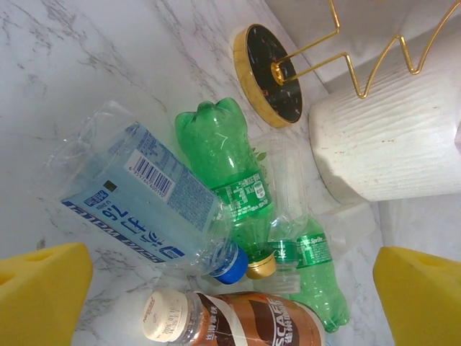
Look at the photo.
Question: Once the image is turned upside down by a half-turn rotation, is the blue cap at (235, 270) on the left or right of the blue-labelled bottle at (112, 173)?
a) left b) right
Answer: a) left

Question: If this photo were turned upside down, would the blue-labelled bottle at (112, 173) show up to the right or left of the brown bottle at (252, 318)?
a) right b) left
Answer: a) right

